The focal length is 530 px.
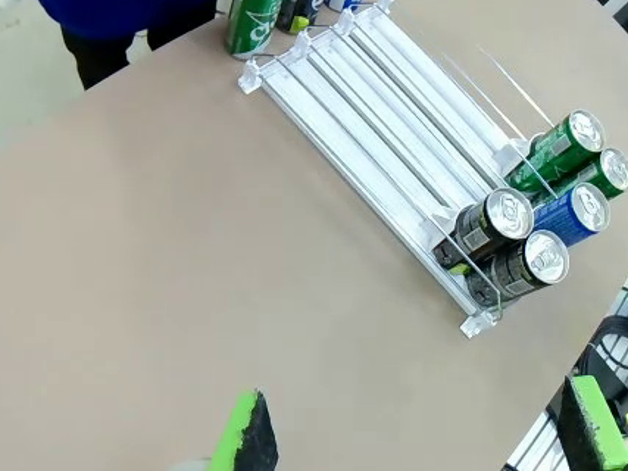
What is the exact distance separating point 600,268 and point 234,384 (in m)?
0.487

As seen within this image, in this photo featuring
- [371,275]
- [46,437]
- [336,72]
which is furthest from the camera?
[336,72]

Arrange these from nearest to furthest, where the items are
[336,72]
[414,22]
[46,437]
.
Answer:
1. [46,437]
2. [336,72]
3. [414,22]

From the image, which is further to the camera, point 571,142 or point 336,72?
point 336,72

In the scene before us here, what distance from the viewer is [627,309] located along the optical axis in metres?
0.804

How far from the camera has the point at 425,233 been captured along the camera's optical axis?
0.568 m

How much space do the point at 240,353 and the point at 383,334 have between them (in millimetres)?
145

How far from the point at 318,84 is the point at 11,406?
46.6 centimetres

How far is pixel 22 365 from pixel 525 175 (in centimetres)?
56.5

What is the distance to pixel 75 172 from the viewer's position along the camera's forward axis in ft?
1.637

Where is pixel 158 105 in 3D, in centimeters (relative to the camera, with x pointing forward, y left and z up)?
(54.5, 16.9, 13.8)

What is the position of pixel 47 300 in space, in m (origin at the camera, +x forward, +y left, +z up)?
(0.454, 0.250, -0.059)

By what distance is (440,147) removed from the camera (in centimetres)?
61.4

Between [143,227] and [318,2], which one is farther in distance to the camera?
[318,2]

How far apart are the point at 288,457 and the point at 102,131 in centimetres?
37.1

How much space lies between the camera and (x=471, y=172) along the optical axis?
612mm

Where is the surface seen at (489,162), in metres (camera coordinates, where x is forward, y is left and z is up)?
(0.627, -0.214, 0.091)

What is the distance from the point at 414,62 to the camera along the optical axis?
2.126 ft

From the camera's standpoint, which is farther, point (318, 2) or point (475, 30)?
point (475, 30)

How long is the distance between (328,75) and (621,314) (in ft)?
2.075

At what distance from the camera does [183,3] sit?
0.872 m

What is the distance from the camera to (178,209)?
1.688 feet

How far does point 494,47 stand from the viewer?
0.712 metres
